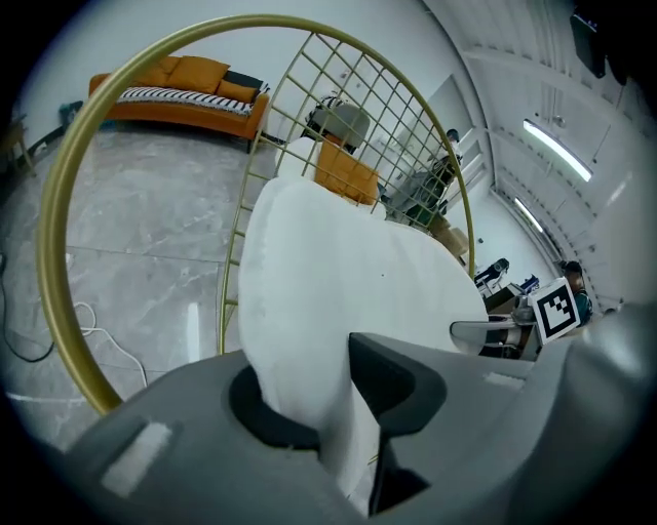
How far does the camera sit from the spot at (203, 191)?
69.6 cm.
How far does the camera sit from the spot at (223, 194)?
76.6 cm.
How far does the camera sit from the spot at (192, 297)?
43.4 cm.
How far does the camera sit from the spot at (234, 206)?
76.5 cm.
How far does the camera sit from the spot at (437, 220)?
328.6 cm.
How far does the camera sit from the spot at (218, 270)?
54.7 cm.
